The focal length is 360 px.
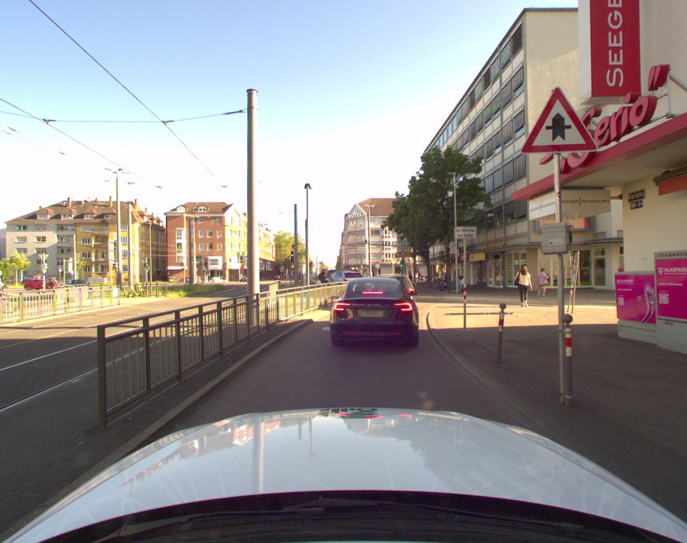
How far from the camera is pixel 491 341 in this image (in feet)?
24.7

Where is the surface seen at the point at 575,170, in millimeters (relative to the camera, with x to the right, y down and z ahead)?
(4537, -1962, 7059)

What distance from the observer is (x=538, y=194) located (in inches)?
355

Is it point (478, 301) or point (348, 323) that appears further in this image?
point (478, 301)

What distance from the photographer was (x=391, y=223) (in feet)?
125

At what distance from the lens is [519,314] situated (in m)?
12.2

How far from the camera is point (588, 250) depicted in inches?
1142

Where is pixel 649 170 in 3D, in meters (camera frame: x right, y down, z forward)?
(5.81, -1.90, 6.84)

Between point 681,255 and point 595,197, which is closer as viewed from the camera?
point 681,255

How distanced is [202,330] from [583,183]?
27.2 ft

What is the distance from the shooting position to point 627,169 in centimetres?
686

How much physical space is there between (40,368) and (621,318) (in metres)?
10.8

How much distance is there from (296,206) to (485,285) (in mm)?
19136

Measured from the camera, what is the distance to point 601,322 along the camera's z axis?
9975 millimetres

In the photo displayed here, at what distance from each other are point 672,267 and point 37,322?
16.2 meters

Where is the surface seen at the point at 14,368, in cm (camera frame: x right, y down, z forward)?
(-518, 151, 564)

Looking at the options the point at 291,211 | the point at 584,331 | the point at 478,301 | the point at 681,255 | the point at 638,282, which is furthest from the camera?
the point at 291,211

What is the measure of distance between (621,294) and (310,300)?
28.5 ft

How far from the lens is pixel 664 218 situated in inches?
274

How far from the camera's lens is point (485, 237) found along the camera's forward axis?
33.0 meters

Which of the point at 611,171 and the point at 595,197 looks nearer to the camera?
the point at 611,171

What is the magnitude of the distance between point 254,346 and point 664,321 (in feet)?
24.5

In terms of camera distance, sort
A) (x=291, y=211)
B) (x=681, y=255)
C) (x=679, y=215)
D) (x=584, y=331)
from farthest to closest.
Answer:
(x=291, y=211)
(x=584, y=331)
(x=679, y=215)
(x=681, y=255)
